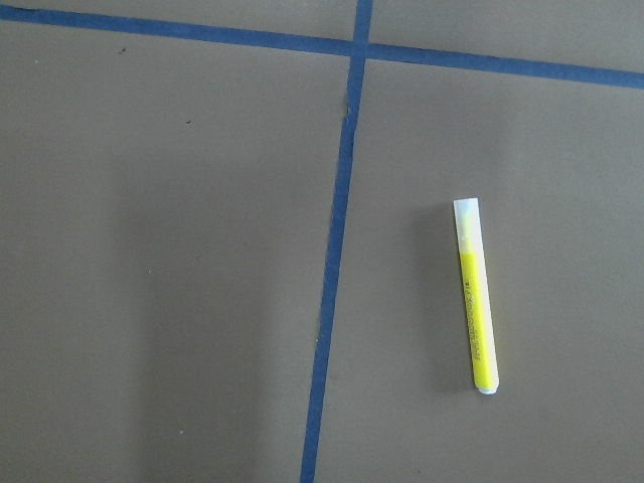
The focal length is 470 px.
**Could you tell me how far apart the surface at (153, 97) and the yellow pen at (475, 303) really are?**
0.260 m.

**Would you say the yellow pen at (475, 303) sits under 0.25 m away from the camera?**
No.

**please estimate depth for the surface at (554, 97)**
0.311 m.

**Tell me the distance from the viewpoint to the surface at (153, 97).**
0.317 m.

